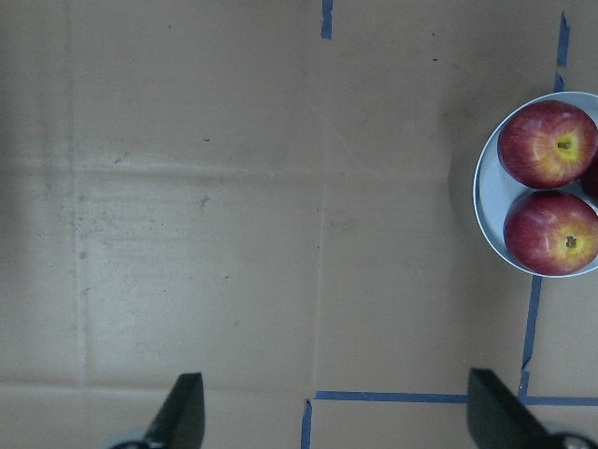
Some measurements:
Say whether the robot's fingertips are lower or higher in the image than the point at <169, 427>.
higher
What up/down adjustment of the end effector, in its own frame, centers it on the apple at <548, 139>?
up: 10.9 centimeters
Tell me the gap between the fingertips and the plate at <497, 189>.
~34.4 centimeters
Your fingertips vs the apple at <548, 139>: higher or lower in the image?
lower
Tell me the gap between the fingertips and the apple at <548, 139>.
~31.5 centimeters
